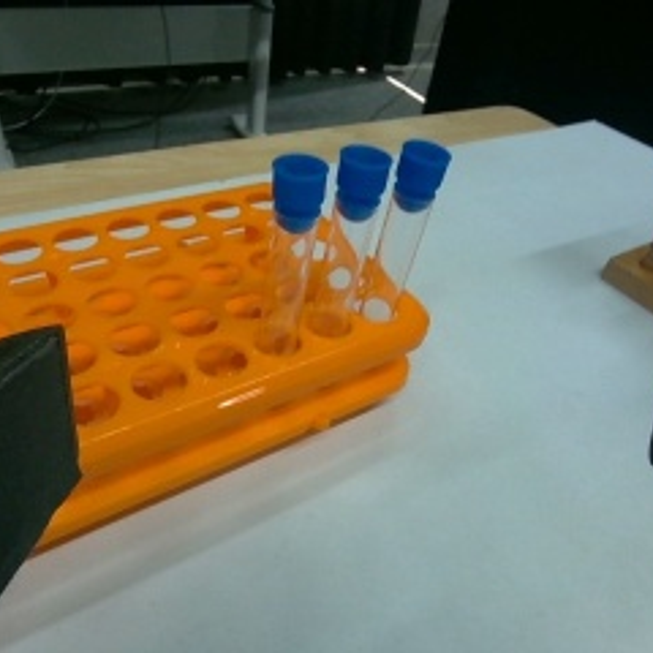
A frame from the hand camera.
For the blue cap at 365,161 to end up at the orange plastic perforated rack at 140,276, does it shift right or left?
left

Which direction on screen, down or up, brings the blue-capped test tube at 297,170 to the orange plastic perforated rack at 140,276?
down

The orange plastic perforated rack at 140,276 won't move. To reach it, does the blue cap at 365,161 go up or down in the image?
down

